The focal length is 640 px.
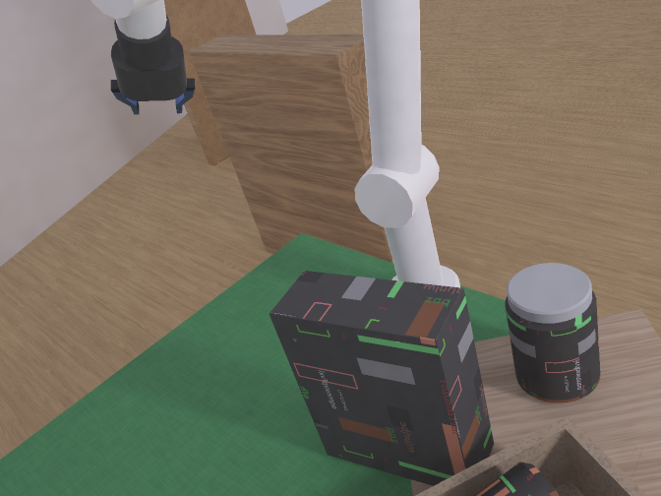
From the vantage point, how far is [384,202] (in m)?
0.728

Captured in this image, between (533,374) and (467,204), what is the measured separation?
1.802m

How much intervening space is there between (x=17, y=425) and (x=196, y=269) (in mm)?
843

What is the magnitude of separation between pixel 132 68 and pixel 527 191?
6.111ft

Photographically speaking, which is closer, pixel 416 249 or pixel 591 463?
pixel 591 463

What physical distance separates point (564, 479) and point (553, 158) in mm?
2110

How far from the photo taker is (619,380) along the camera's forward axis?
66.8 cm

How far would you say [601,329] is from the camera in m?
0.733

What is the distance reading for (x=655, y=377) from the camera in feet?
2.161

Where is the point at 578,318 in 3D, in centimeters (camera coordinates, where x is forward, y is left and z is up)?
(60.4, -23.5, -6.7)

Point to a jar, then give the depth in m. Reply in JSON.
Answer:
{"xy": [554, 332], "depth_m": 0.604}

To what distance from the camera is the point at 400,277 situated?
2.657 ft

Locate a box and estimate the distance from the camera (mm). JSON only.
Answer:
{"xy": [388, 372], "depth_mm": 548}

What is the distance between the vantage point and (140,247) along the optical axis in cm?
282.7

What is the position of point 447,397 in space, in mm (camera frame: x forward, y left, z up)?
(529, -97, -124)

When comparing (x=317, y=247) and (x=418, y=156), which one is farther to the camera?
(x=317, y=247)

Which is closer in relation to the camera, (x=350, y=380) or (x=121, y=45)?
(x=350, y=380)

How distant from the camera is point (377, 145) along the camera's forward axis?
0.702 meters

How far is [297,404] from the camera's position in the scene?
0.765 m
